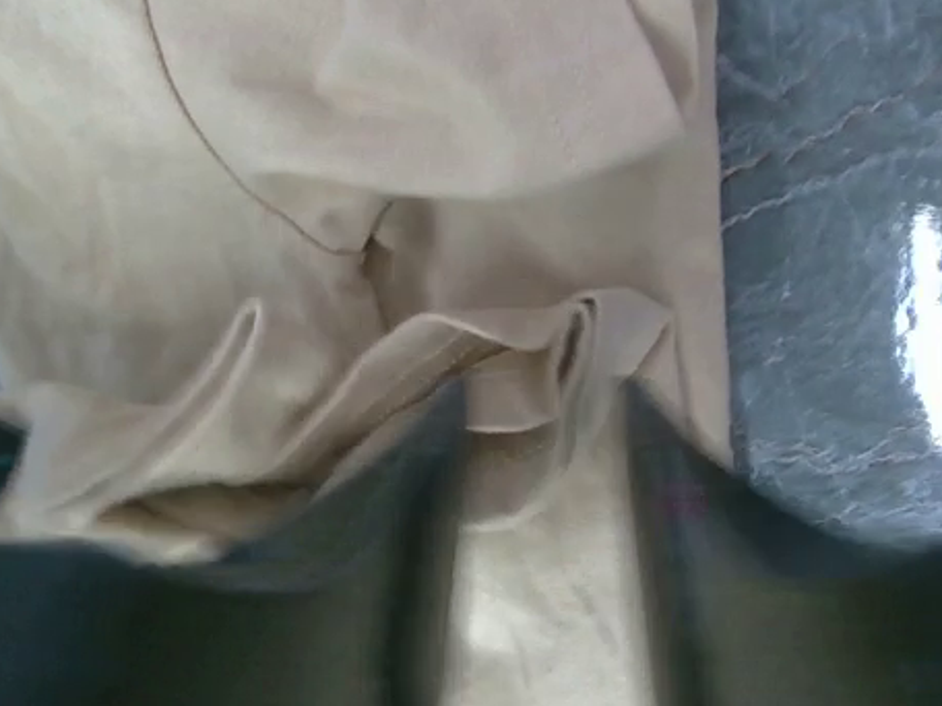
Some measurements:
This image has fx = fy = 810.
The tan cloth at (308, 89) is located 0.08 metres from the end effector's fingertips.
